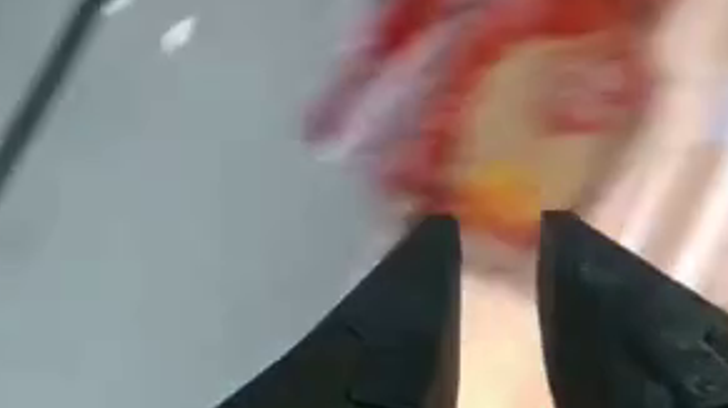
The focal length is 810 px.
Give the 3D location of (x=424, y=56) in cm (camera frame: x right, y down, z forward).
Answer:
(1.8, -4.3, 23.4)

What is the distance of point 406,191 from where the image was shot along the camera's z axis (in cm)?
25.2

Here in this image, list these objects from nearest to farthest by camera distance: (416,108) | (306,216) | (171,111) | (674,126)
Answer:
(416,108)
(674,126)
(306,216)
(171,111)

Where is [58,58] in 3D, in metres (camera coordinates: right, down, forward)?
(-0.611, -0.295, 1.656)

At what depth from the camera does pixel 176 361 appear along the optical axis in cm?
142.4

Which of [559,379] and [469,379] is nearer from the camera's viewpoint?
[559,379]

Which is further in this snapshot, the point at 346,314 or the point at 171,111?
the point at 171,111

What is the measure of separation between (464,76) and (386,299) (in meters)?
0.17

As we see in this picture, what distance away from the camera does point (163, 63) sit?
5.069 feet

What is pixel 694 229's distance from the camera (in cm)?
35.3

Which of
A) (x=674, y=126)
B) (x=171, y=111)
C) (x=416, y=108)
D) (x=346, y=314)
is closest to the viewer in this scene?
(x=346, y=314)

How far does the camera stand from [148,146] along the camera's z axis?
1.53 meters

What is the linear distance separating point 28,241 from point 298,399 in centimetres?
166.4

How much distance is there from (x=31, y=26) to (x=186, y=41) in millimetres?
397

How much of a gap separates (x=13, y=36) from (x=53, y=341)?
0.65 metres

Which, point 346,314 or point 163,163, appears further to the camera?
point 163,163

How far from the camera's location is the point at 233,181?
1.44 meters

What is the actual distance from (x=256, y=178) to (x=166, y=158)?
0.20 metres

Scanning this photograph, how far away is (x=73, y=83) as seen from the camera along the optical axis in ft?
5.33

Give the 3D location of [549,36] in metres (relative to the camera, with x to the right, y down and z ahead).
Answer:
(0.060, -0.054, 0.255)

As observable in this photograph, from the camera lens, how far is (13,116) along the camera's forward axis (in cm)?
167.6

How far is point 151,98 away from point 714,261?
4.378ft

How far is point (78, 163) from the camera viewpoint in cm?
158.9
